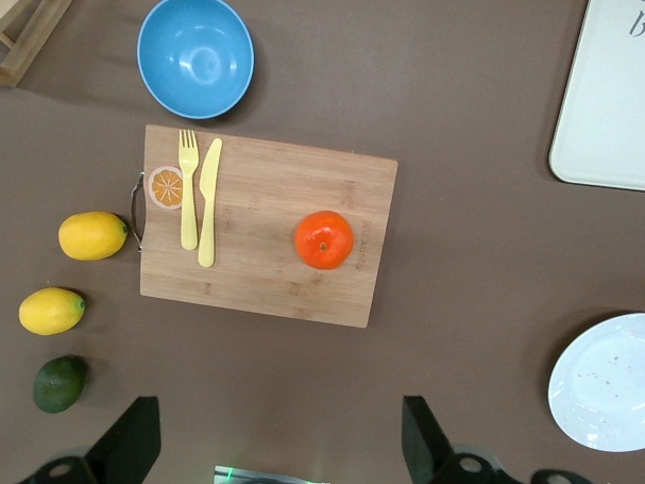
Which gripper-frame move puts the fingers right at the bamboo cutting board at [273, 183]?
left by 37 mm, up by 115 mm and forward by 396 mm

Along the approach vector, what's the offset from the TCP to the orange at [324, 238]?
347 mm

Up or down relative to the camera picture to get the arm pointing at the orange at [324, 238]?
up

How far sideways must you move the gripper to be aligned with the orange at [324, 238]?
right by 30 mm

